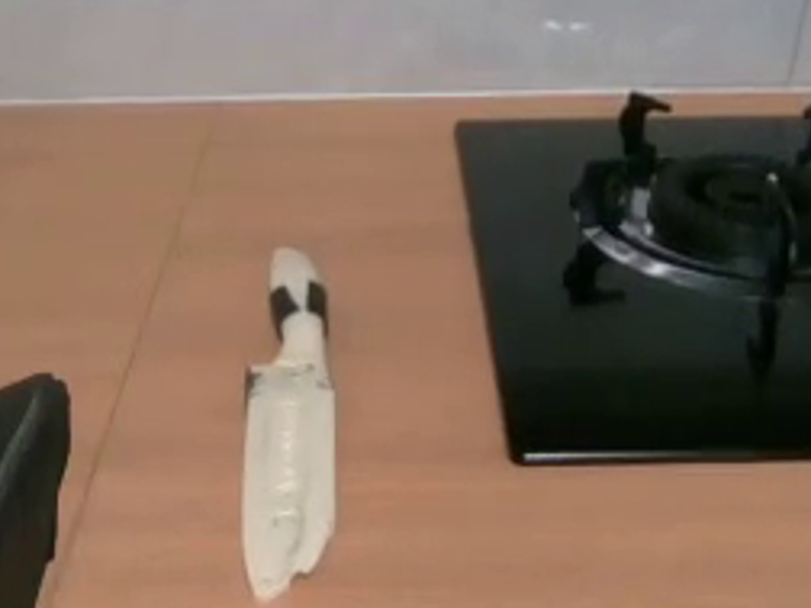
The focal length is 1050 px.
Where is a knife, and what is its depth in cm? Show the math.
Pixel: (288, 419)
Endpoints: (246, 424), (333, 424)
Size in pixels = 333 - 246 = 87 px
Physical size ~ 4.1 cm
Depth = focal length * physical size / size in pixels = 1050 * 4.1 / 87 = 49.5 cm
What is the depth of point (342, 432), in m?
0.501
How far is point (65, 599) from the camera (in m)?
0.418
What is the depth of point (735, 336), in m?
0.564
